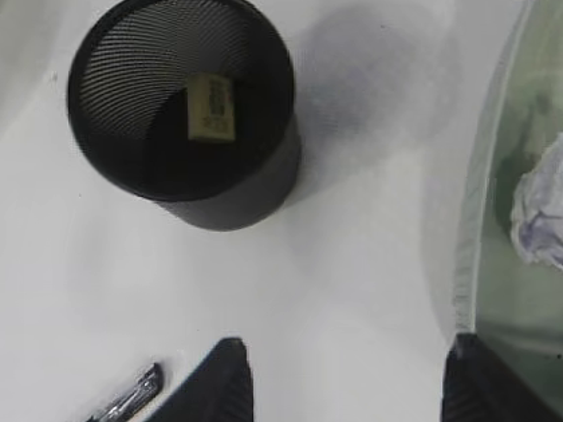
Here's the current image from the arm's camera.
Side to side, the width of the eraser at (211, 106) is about 2.2 cm.
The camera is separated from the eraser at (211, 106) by 32.4 cm.
